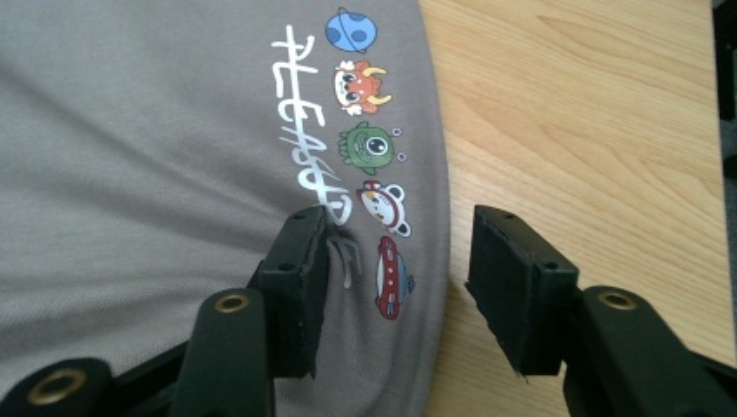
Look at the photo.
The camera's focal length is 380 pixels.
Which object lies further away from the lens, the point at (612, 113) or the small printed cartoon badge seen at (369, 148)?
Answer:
The point at (612, 113) is further.
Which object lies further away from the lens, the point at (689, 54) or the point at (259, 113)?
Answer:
The point at (689, 54) is further.
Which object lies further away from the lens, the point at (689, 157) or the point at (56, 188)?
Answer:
The point at (689, 157) is further.
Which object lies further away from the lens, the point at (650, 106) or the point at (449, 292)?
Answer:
The point at (650, 106) is further.
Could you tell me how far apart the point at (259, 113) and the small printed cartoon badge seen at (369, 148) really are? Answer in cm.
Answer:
Around 3.3 cm.
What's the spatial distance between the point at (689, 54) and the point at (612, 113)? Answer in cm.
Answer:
Roughly 5.9 cm.
